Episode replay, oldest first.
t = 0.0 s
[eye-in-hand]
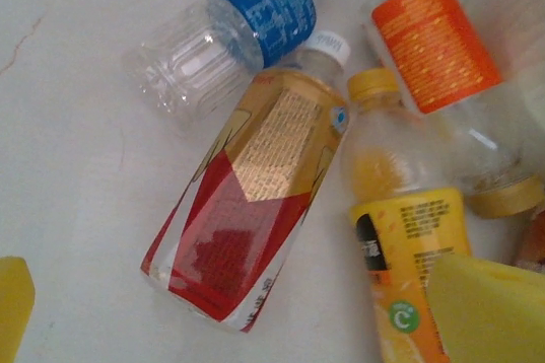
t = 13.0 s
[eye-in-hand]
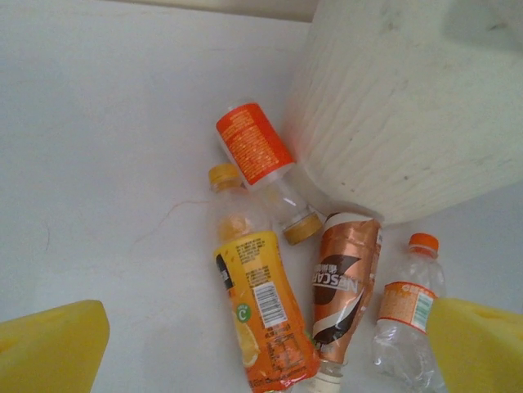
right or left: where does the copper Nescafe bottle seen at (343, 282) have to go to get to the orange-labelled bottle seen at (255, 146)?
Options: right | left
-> left
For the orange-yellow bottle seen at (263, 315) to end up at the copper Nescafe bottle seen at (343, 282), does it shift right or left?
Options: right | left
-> right
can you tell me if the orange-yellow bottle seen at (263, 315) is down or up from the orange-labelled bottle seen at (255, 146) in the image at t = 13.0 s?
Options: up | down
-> down
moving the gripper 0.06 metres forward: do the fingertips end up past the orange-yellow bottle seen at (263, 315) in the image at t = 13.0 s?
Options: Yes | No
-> No
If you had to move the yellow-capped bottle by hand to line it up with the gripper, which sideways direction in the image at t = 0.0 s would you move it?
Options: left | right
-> left
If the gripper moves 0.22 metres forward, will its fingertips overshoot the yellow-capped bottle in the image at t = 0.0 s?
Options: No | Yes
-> Yes
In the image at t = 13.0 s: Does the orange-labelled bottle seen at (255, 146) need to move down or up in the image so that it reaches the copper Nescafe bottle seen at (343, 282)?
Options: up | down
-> down
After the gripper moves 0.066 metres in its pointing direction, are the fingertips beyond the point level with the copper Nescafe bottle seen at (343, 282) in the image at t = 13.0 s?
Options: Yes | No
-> No
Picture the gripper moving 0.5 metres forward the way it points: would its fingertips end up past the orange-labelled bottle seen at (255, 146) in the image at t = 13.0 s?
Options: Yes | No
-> Yes
